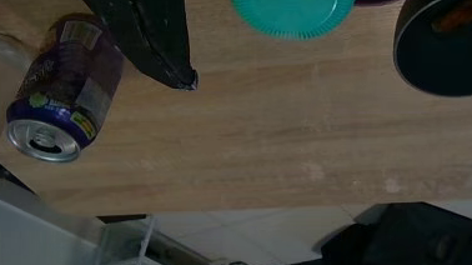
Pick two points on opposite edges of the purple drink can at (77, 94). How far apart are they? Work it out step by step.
True size ≈ 7.2 cm
Endpoints: (30, 69), (108, 111)
Apparent size = √((108 - 30)² + (111 - 69)²) = 89 px
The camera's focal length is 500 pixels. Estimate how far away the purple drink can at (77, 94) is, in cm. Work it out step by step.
Depth = focal length × true size / apparent size = 500 × 7.2 / 89 = 40.4 cm
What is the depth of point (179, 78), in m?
0.108
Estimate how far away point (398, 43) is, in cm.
33.0
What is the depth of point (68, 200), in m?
0.718
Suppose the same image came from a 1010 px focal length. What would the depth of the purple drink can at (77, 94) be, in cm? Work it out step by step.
Depth = focal length × true size / apparent size = 1010 × 7.2 / 89 = 81.7 cm
